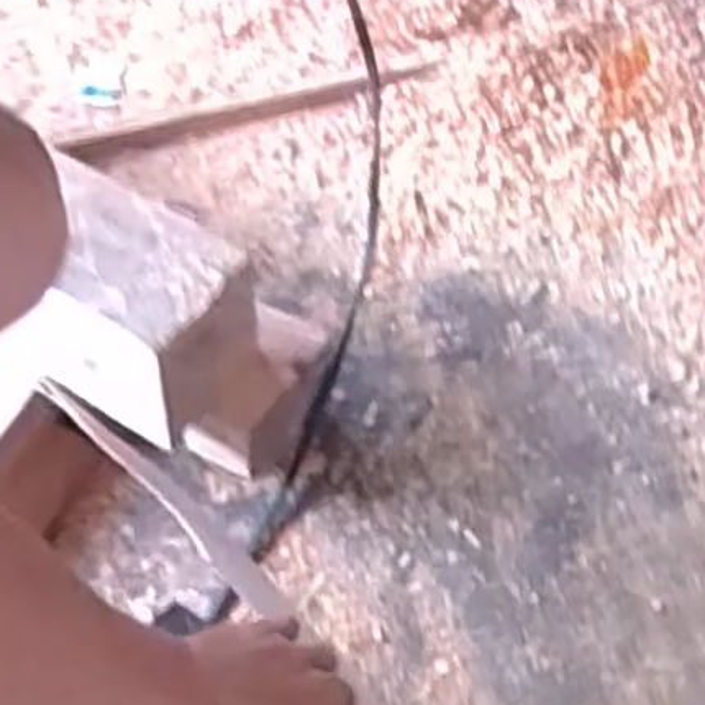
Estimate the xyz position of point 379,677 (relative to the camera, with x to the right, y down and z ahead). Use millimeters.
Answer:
(17, 202, 724)

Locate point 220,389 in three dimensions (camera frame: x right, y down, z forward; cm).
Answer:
(-8.2, 2.1, 69.7)

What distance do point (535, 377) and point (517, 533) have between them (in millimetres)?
115

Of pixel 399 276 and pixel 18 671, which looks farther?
pixel 399 276

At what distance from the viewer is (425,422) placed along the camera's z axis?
80.2 centimetres

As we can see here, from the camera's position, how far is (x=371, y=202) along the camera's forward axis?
0.89 m

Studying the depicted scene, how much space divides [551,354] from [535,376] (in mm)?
22

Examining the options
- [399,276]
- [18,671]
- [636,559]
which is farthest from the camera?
[399,276]

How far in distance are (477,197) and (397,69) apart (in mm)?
138

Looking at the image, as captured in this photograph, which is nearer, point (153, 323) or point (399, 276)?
point (153, 323)

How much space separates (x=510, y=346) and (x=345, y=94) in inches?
10.45

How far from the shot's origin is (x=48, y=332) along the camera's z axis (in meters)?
0.66

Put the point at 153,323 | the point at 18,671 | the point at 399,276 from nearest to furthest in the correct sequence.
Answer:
1. the point at 18,671
2. the point at 153,323
3. the point at 399,276

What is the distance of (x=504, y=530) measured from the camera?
765 mm

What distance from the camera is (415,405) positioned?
0.81m

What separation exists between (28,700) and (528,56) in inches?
27.25

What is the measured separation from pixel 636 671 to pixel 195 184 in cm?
50.1

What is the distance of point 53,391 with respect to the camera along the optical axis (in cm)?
74.4

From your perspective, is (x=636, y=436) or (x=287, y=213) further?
(x=287, y=213)

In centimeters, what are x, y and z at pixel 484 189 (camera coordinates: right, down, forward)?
(10.7, -13.3, 88.6)

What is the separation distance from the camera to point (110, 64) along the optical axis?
970 mm

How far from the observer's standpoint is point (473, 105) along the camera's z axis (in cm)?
90.7

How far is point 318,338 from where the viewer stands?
747 millimetres
